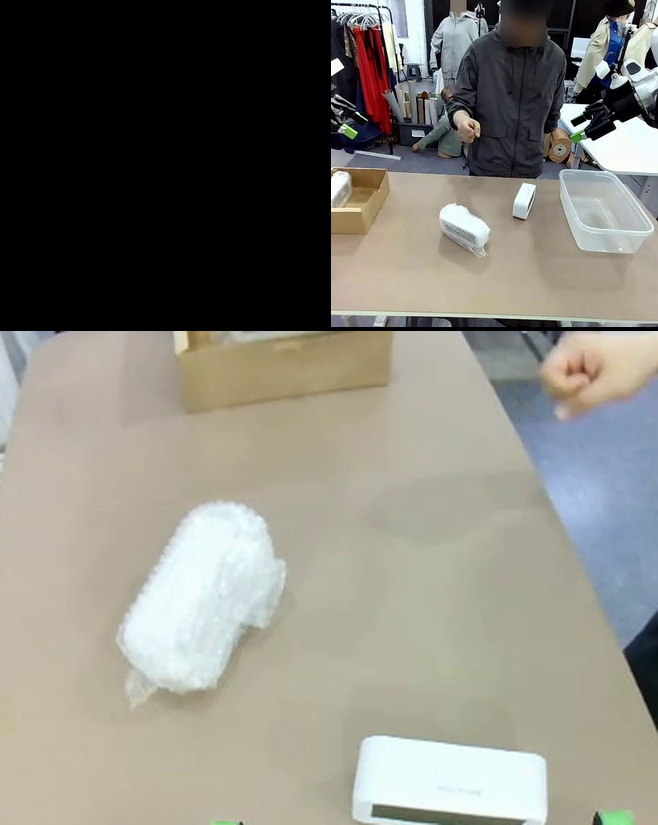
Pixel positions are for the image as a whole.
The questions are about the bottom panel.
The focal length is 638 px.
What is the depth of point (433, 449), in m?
0.677
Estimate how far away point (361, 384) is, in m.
0.710
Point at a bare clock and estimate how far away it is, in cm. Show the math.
Pixel: (449, 787)
Endpoints: (356, 777), (547, 799)
Size in the image = √((547 - 356)² + (799 - 777)²) = 192 px
Real size ≈ 13.3 cm
Distance = focal length · real size / size in the image = 638 · 13.3 / 192 = 44.2 cm
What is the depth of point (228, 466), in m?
0.638
